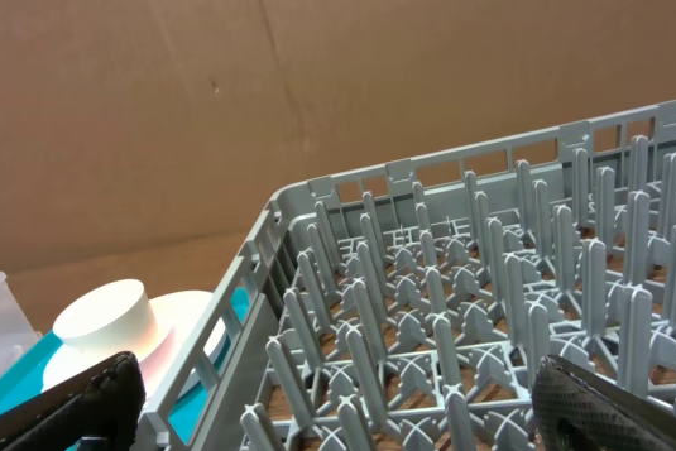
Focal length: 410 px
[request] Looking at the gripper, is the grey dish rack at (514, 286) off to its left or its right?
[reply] right
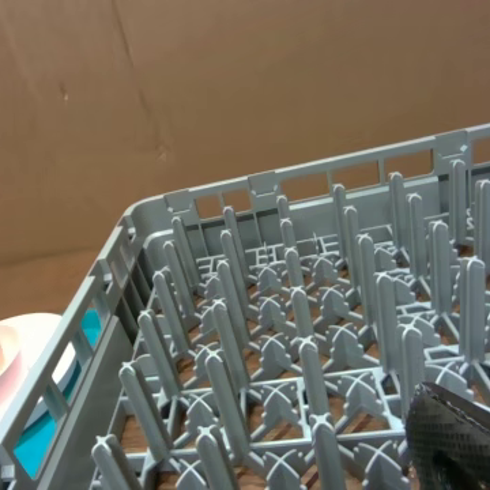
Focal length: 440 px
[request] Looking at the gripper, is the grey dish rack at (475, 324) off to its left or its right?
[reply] right
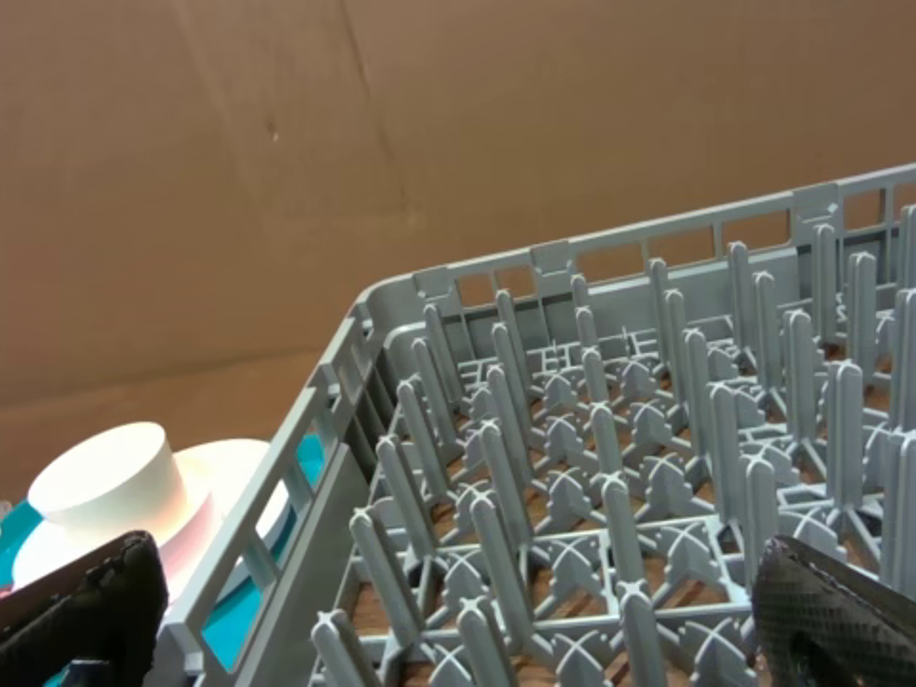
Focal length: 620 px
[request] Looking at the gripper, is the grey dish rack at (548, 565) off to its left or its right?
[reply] right
